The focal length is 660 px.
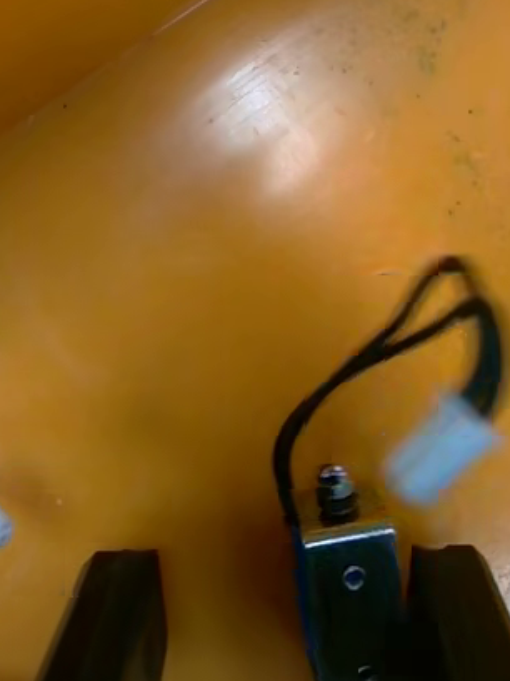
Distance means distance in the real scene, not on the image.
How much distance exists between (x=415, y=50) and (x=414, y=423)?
60 mm

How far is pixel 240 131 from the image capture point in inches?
3.94

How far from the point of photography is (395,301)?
10.5 cm

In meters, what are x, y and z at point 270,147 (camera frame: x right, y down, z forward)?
(0.002, -0.030, 0.101)

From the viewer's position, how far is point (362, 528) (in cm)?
9.5

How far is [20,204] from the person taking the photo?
0.333ft

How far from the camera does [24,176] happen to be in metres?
0.101

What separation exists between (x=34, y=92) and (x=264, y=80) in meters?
0.034

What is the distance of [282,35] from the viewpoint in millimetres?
98

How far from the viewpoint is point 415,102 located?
0.100 m

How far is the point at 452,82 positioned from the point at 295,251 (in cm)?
3.7

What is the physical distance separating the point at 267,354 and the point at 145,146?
0.038 m

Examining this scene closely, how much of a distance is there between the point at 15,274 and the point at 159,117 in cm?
3.3

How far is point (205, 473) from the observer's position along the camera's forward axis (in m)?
0.110

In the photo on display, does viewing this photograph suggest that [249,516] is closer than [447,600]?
No

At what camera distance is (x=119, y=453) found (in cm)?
10.9

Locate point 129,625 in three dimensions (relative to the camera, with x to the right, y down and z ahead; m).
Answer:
(-0.016, 0.036, 0.090)

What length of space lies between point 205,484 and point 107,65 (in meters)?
0.068

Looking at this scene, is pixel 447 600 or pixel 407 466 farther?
pixel 407 466

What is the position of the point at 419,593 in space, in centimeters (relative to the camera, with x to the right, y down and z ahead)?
(2.4, 3.6, 9.7)
